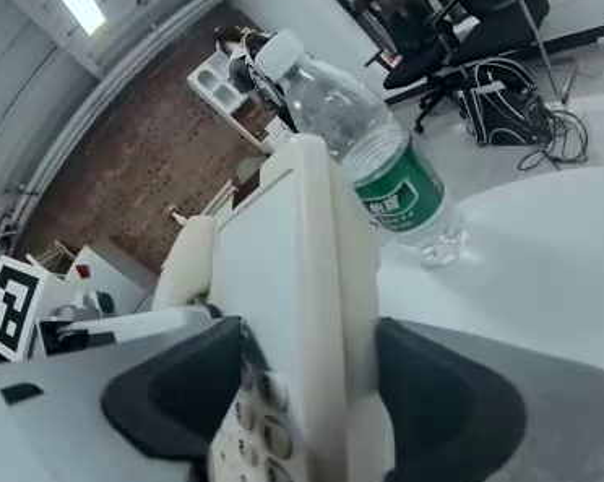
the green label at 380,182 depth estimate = 0.15m.
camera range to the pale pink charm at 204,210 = Can't see any pale pink charm.
